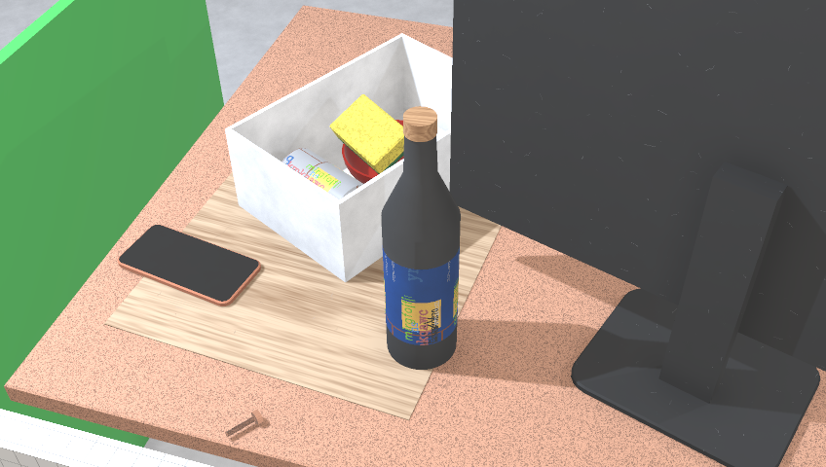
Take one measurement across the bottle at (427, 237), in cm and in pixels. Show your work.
True span ≈ 7.3 cm
Edges: (382, 237), (459, 237)
Span in the image = 459 − 382 = 77 px
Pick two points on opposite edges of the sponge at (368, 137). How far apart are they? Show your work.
True span ≈ 6.5 cm
Edges: (355, 153), (389, 114)
Span in the image = √((389 − 355)² + (153 − 114)²) = 52 px
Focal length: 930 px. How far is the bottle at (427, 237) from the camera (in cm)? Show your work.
Distance = focal length × true span / span in the image = 930 × 7.3 / 77 = 88.2 cm
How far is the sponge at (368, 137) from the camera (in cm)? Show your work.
Distance = focal length × true span / span in the image = 930 × 6.5 / 52 = 116.2 cm
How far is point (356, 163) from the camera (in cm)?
121.4
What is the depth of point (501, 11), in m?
0.85
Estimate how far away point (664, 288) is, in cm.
92.3
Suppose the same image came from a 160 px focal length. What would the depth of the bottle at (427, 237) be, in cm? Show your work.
Distance = focal length × true span / span in the image = 160 × 7.3 / 77 = 15.2 cm
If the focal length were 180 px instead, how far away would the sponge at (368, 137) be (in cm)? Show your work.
Distance = focal length × true span / span in the image = 180 × 6.5 / 52 = 22.5 cm
